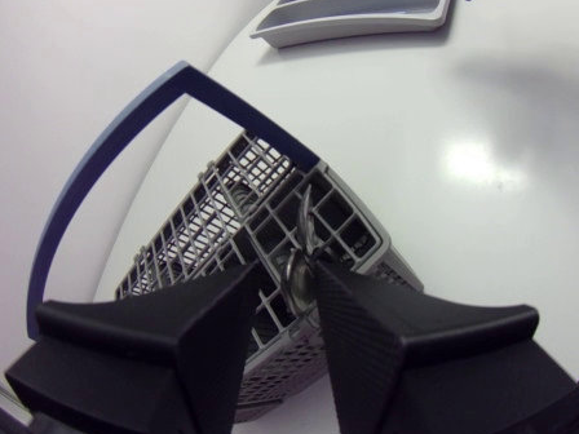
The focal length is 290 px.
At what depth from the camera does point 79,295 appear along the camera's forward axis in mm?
550

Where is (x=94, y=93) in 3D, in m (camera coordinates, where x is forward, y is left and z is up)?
(0.494, 0.426, 0.261)

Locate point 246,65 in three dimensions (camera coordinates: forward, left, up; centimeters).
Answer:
(54.8, 9.1, 31.5)

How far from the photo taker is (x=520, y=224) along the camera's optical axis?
175mm

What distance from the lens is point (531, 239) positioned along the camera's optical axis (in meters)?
0.165

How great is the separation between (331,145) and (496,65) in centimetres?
21.6

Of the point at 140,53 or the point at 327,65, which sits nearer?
the point at 327,65

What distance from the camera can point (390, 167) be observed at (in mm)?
266

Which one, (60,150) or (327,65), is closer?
(327,65)

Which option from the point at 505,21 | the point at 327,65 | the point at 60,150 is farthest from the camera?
the point at 60,150

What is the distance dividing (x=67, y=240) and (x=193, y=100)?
44.7cm

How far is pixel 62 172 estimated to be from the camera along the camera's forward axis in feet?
1.584

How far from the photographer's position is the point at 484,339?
4.2 cm

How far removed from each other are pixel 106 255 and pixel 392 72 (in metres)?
0.681

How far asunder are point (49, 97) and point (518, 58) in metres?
0.785

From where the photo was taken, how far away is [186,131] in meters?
0.575

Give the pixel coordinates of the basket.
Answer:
(210, 231)

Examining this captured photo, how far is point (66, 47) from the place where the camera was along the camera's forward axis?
40.9cm
